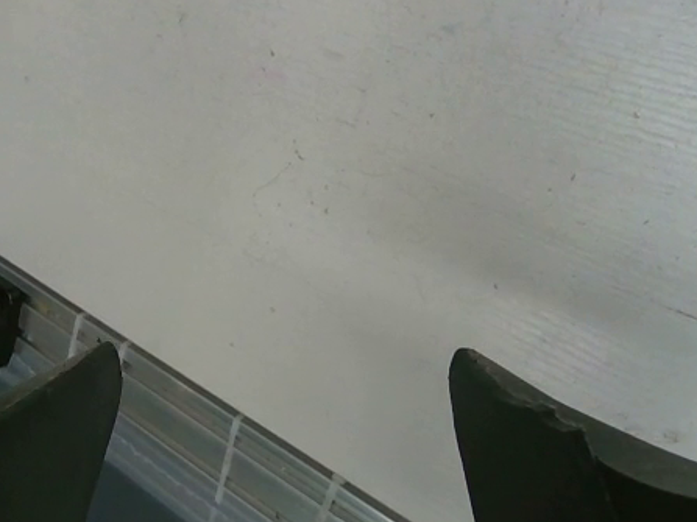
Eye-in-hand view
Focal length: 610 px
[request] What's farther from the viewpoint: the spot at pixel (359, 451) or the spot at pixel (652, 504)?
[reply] the spot at pixel (359, 451)
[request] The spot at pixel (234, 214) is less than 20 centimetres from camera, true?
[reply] no
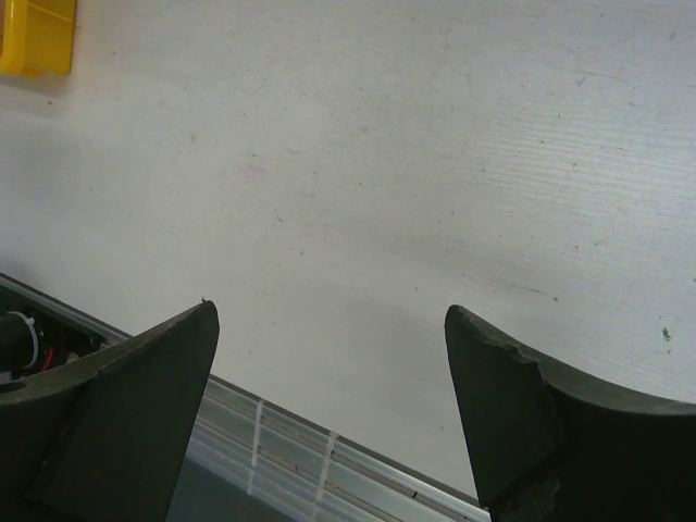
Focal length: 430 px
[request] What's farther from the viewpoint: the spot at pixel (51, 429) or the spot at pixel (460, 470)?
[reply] the spot at pixel (460, 470)
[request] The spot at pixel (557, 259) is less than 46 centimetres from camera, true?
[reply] yes
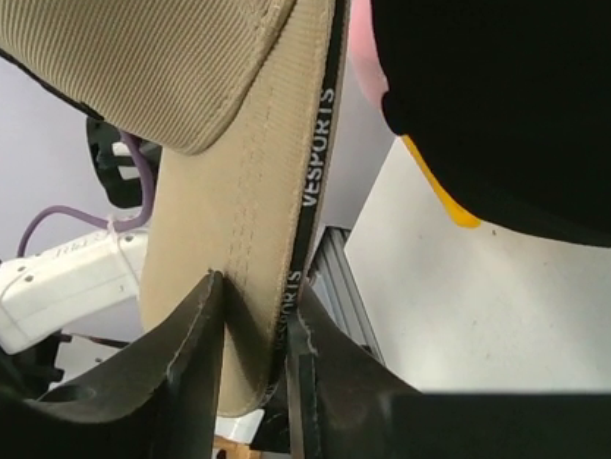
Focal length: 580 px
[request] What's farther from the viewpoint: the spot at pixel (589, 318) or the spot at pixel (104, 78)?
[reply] the spot at pixel (589, 318)
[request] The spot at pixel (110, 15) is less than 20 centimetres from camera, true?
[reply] yes
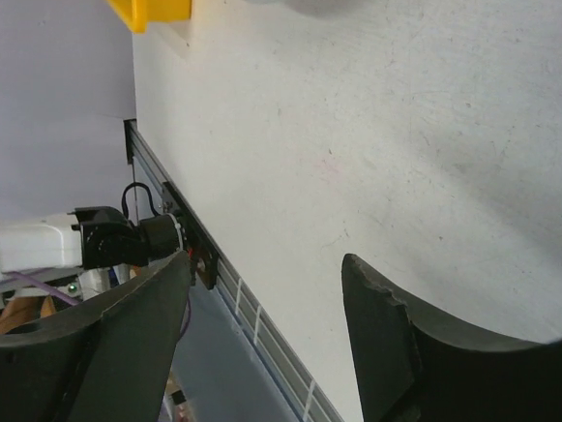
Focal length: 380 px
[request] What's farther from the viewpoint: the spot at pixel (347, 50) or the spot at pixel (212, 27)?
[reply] the spot at pixel (212, 27)
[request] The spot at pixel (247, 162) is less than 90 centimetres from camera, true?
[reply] yes
